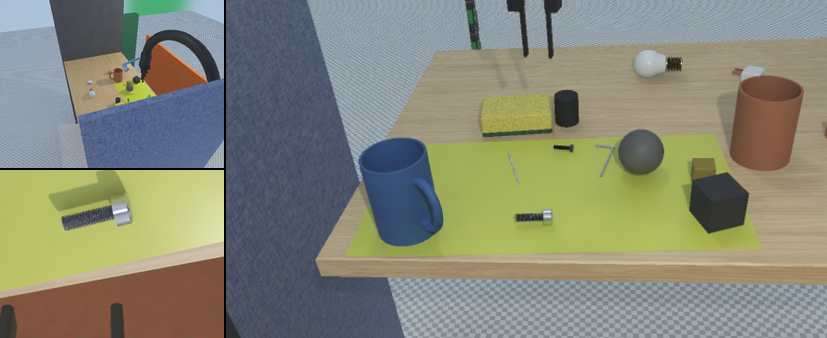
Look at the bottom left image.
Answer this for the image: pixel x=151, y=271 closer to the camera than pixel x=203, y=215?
No

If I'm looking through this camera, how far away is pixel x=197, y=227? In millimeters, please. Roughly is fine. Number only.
339

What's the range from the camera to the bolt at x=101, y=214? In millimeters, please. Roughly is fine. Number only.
315

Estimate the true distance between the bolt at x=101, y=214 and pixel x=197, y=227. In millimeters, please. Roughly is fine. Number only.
66

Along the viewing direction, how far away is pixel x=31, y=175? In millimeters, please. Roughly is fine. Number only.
310

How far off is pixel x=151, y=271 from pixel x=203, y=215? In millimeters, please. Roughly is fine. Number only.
468

